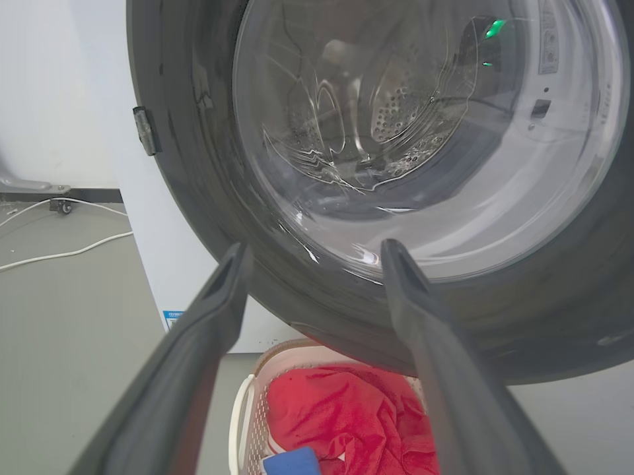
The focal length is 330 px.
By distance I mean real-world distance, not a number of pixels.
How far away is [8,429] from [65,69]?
2.664ft

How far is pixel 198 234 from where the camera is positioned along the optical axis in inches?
15.38

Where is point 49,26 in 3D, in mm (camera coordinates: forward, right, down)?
(756, -644, -509)

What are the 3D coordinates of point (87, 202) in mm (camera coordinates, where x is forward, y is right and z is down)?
(1049, -733, -113)

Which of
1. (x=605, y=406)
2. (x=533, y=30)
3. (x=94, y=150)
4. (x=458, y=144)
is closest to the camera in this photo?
(x=533, y=30)

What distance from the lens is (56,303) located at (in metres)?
0.721

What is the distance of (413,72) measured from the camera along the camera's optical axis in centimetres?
36.6

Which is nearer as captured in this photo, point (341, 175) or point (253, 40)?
point (253, 40)

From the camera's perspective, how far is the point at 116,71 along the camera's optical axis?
315 millimetres

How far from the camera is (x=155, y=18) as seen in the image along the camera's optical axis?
0.888ft

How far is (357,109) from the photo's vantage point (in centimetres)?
39.3

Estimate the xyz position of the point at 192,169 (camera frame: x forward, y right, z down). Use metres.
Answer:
(0.350, -0.133, -0.073)

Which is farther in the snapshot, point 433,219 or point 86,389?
point 86,389

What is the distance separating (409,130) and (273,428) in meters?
0.435

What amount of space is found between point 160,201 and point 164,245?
0.070 meters

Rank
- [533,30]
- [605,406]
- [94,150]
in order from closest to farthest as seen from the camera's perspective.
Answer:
[533,30]
[605,406]
[94,150]

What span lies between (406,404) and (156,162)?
47.1cm

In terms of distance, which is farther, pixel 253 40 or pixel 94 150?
pixel 94 150

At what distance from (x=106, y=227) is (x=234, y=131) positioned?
0.792m

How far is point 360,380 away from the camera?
1.531 feet

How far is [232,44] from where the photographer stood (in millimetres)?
310

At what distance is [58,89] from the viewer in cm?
84.5

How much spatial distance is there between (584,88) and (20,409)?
0.934 m
